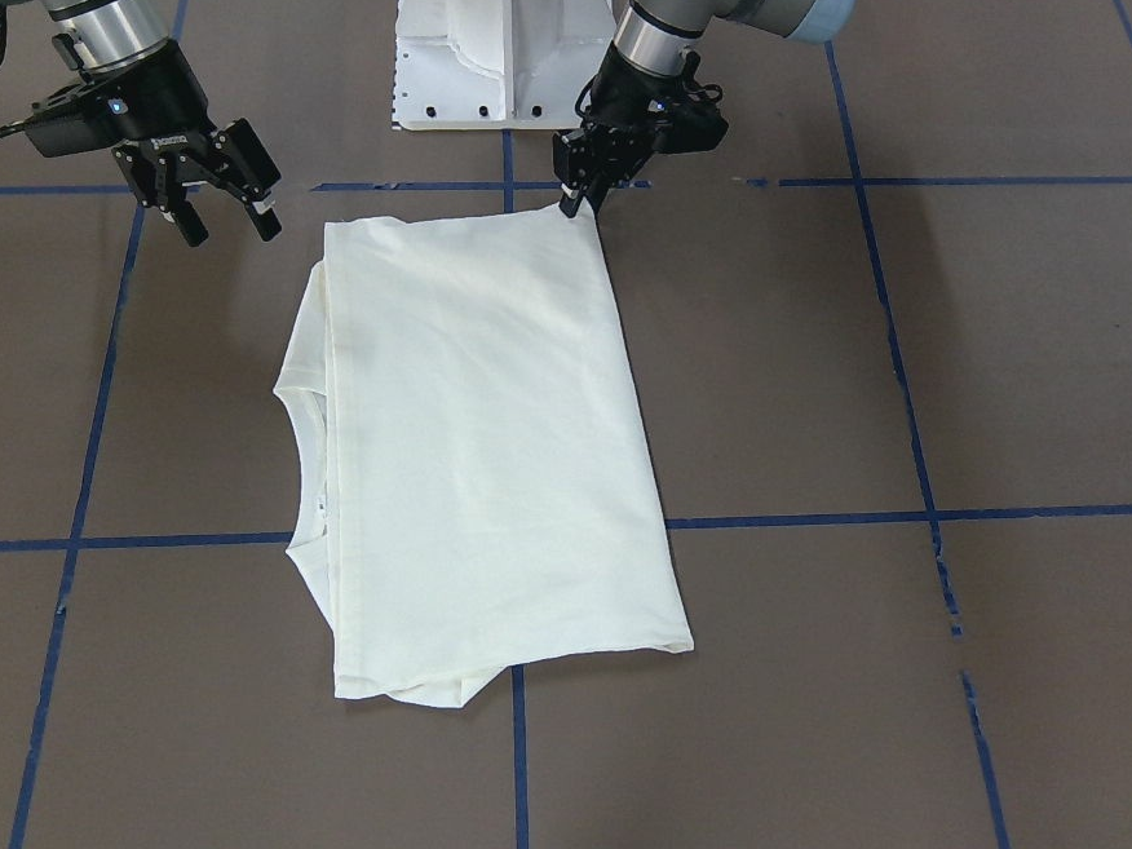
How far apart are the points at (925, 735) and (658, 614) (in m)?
0.25
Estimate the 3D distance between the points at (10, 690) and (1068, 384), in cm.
103.5
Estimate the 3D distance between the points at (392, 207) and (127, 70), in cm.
33.0
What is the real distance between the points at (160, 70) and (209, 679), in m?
0.50
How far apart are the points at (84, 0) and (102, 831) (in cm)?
64.4
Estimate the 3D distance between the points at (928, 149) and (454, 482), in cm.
68.7
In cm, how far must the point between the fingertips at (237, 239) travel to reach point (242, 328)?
12.2
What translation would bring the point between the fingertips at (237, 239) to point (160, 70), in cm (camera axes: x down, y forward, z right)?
-11.1, -11.7, -1.6
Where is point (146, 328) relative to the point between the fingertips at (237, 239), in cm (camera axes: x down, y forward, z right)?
7.4, 8.4, -12.4
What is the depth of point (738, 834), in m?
0.73
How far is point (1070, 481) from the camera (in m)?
0.88
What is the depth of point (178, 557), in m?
0.81
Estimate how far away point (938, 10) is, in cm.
114.1
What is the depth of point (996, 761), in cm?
76.4
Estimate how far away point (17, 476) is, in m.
0.84
